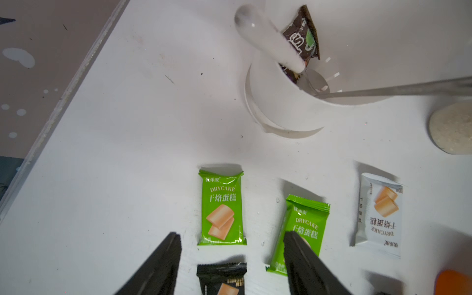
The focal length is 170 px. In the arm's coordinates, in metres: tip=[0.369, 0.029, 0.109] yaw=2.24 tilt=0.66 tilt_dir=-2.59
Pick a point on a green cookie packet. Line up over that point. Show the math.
Green cookie packet: pixel (221, 207)
Going straight down, the gripper lands at: (226, 210)
Offset right in the picture ≈ -0.005 m
Offset up in the picture ≈ 0.003 m
Picture right, in the arm's axes = (cos(yaw), sin(yaw)) = (cos(2.24), sin(2.24)) = (-0.620, 0.784)
Picture up, in the arm's axes = (-sin(yaw), cos(yaw)) = (-0.784, -0.620)
Move = offset right × picture right + offset up × picture up = -0.005 × (-0.620, 0.784) + 0.003 × (-0.784, -0.620) = (0.001, -0.006) m
New position = tip + move = (0.369, 0.029) + (0.001, -0.006) = (0.370, 0.023) m
Length of the move = √(0.001² + (-0.006)²) = 0.006 m
Lined up before moving (within 0.02 m)? 0.006 < 0.02, so yes
